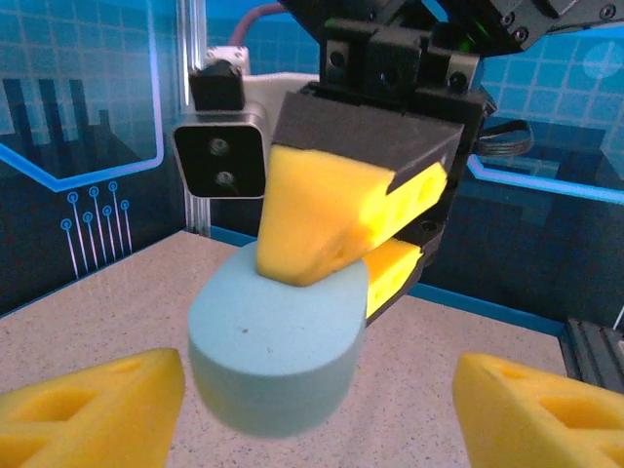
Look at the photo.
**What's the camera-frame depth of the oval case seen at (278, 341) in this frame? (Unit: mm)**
Around 74 mm

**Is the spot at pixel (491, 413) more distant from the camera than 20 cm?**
Nope

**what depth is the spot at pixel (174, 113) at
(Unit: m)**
Around 0.727 m

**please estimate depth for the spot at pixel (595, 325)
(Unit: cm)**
Around 58.8 cm

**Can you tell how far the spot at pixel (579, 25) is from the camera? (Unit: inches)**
Around 6.8 in

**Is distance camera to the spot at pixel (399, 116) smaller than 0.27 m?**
Yep

